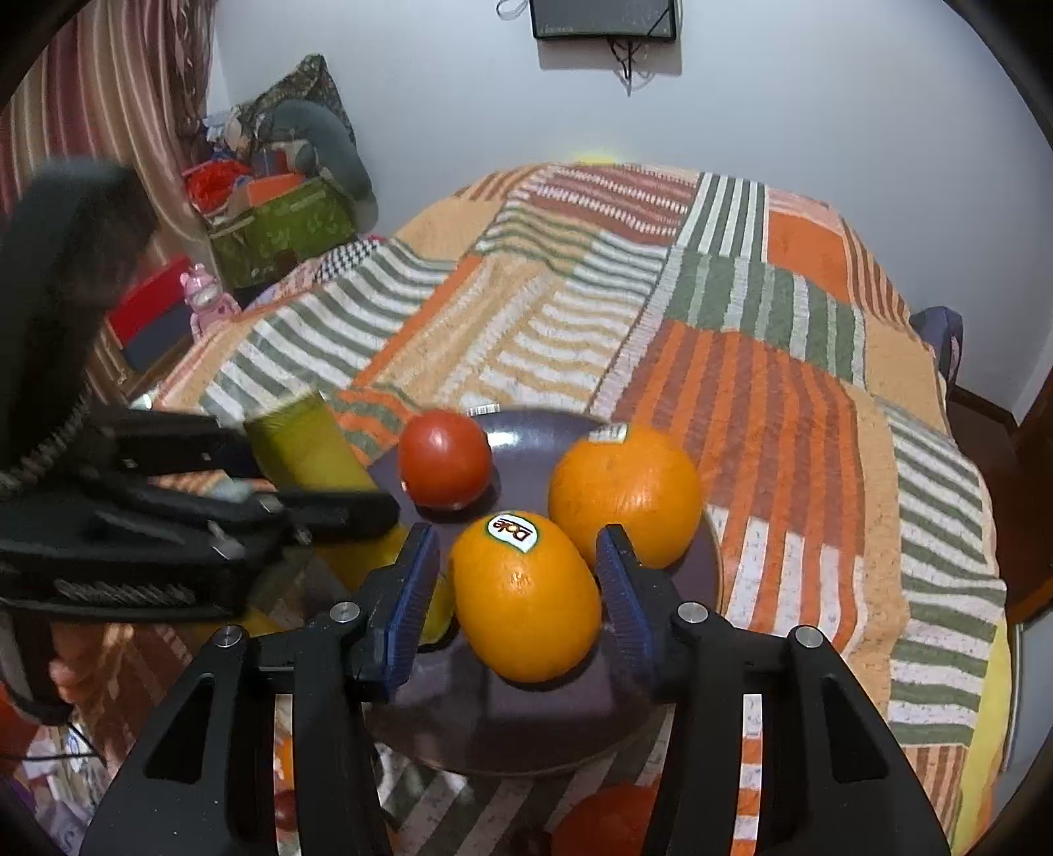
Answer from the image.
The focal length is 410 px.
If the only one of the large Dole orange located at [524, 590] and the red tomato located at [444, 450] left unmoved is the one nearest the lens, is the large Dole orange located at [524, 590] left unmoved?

Yes

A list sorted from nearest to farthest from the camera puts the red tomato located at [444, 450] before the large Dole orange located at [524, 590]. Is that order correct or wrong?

Wrong

